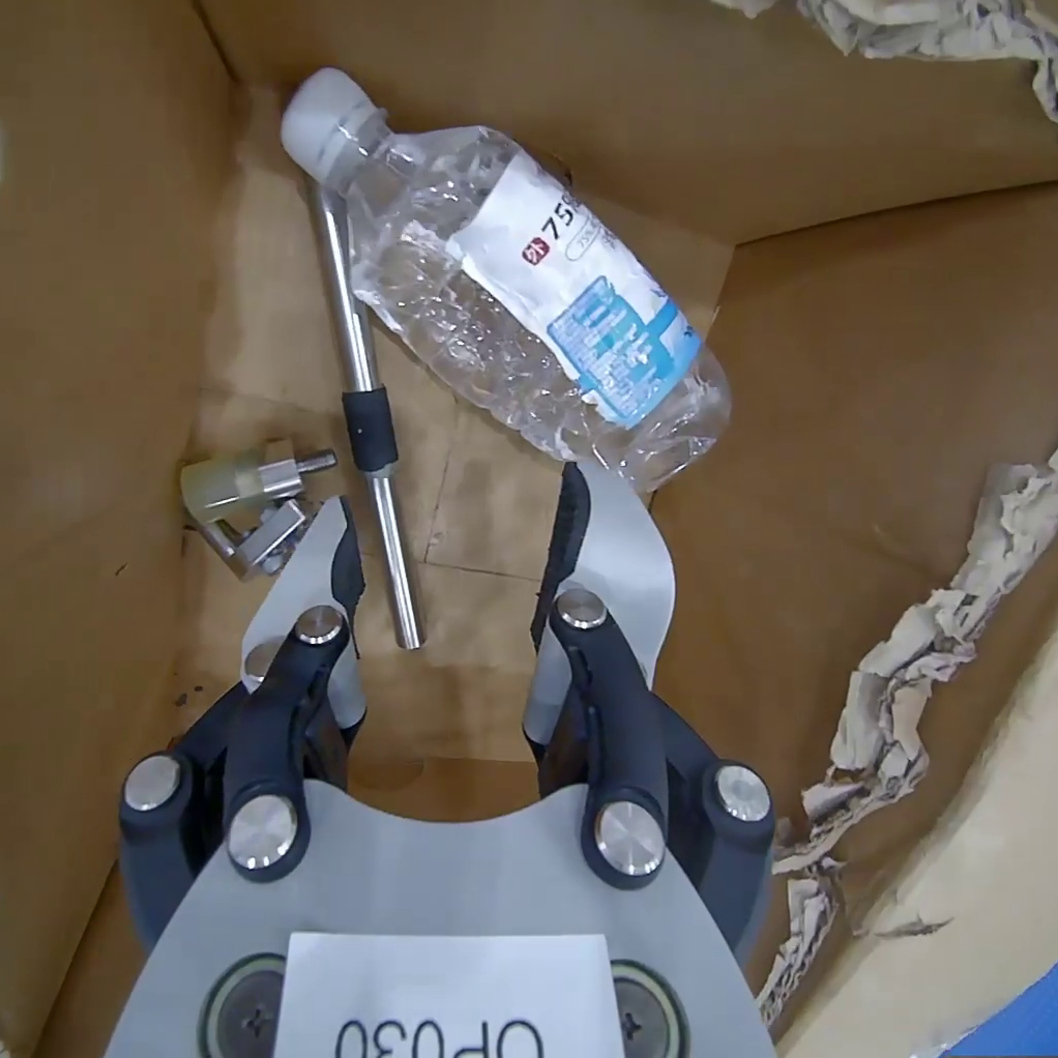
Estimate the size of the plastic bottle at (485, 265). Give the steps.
Actual size: about 18.6 cm
Edges: (303, 83), (685, 465)
Apparent size = sqrt((685 - 303)^2 + (465 - 83)^2) = 540 px
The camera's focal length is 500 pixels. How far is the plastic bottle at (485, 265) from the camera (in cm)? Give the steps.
Distance = focal length * actual size / apparent size = 500 * 18.6 / 540 = 17.2 cm
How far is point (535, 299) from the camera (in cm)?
16.0
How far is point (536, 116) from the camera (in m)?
0.15
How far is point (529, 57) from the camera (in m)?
0.13
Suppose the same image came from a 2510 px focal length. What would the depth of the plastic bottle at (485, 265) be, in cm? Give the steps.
Distance = focal length * actual size / apparent size = 2510 * 18.6 / 540 = 86.5 cm
